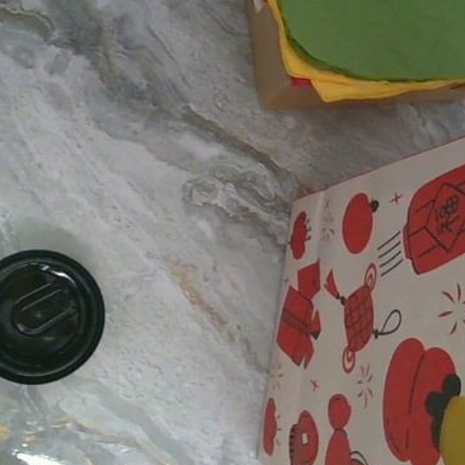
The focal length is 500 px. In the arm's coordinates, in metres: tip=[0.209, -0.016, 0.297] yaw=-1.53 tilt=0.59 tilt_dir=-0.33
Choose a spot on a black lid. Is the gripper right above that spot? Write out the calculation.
Black lid: at (37, 313)
Where the gripper would land: (101, 327)
Error right in the picture ≈ -0.045 m
Error up in the picture ≈ 0.010 m
Picture right, in the arm's axes = (cos(yaw), sin(yaw)) = (cos(-1.53), sin(-1.53)) = (0.041, -0.999)
Picture up, in the arm's axes = (-sin(yaw), cos(yaw)) = (0.999, 0.041)
Move = error right × picture right + error up × picture up = -0.045 × (0.041, -0.999) + 0.010 × (0.999, 0.041) = (0.008, 0.045) m
New position = tip + move = (0.209, -0.016) + (0.008, 0.045) = (0.217, 0.029) m
Length of the move = √(0.008² + 0.045²) = 0.046 m
Lined up (within 0.02 m)? 0.046 ≥ 0.02, so no
